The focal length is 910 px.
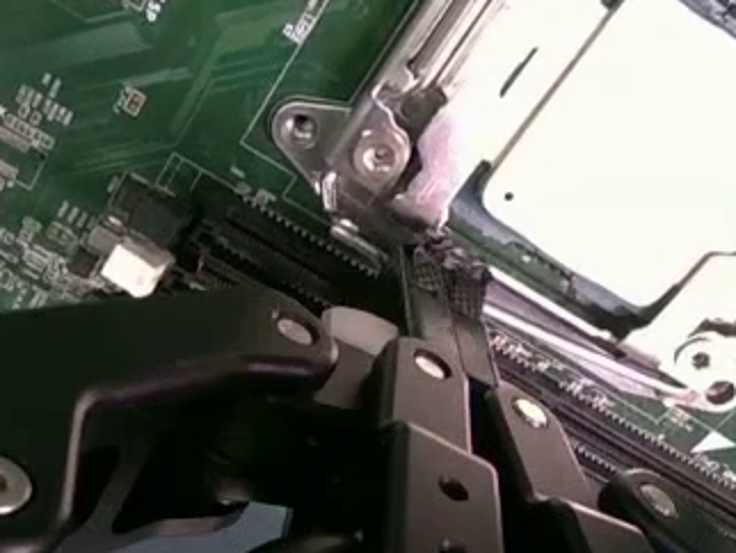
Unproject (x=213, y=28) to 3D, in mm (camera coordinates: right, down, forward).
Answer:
(-24, -38, 144)

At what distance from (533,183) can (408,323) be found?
3.2 cm

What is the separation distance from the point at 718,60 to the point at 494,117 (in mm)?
34

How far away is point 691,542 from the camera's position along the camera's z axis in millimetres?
108

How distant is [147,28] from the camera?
0.144 meters

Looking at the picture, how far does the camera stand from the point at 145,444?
9.7cm

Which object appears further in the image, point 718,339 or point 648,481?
point 718,339

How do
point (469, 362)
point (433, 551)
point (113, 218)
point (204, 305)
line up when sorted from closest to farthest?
1. point (433, 551)
2. point (204, 305)
3. point (469, 362)
4. point (113, 218)

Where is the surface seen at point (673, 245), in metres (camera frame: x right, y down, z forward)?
(0.051, -0.005, 0.152)

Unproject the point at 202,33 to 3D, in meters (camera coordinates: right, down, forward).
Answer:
(-0.026, -0.038, 0.144)

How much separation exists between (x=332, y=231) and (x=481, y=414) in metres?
0.048

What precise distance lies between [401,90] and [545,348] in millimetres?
57

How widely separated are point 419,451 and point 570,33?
0.235 ft

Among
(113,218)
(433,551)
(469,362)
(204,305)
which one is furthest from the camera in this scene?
(113,218)

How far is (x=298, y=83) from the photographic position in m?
0.148

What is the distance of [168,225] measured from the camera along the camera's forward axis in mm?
139

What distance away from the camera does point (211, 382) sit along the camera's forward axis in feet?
0.329

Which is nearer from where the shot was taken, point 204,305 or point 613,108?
point 204,305

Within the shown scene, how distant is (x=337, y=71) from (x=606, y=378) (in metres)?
0.076

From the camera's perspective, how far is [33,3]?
0.142 meters

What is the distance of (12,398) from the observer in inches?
3.21

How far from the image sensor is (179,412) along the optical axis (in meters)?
0.099
